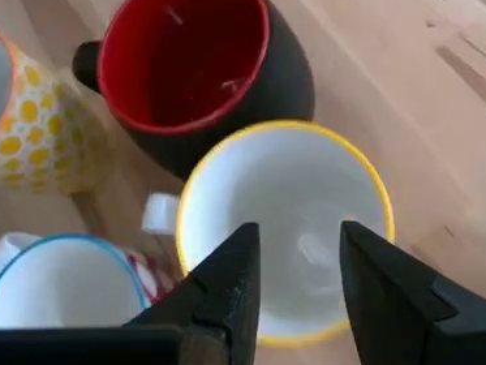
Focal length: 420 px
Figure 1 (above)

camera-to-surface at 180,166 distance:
21.3 centimetres
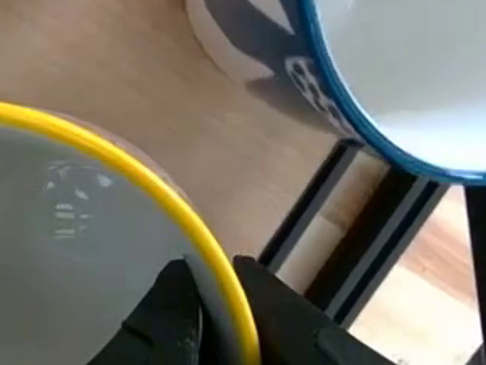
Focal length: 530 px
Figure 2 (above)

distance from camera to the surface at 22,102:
17.6 centimetres
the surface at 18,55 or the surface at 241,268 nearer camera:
the surface at 241,268
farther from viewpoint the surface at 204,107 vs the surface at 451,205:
the surface at 451,205
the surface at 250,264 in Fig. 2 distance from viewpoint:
10.8 centimetres
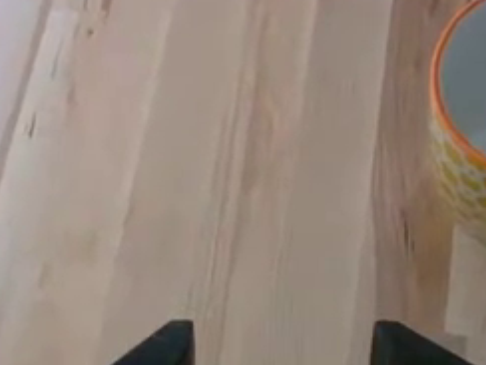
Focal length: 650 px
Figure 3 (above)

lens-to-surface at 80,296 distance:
35.6 centimetres
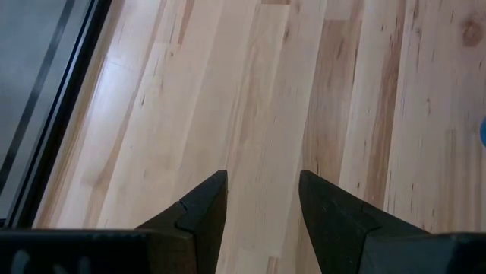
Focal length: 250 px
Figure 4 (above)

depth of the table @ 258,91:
29.3 centimetres
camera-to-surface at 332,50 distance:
28.6 centimetres
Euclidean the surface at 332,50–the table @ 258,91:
9.8 centimetres
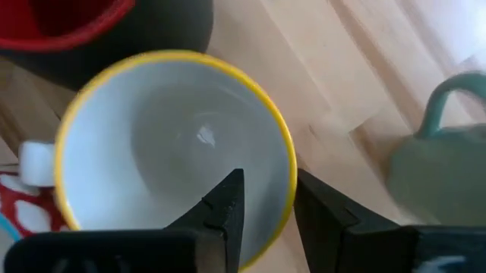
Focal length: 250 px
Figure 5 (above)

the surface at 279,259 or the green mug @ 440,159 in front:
the green mug @ 440,159
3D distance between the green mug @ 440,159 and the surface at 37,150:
19.4 centimetres
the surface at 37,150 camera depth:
9.0 centimetres
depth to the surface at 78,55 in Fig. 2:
17.9 centimetres
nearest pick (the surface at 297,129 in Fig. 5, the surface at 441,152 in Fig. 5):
the surface at 441,152 in Fig. 5
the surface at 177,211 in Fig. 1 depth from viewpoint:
17.6 centimetres
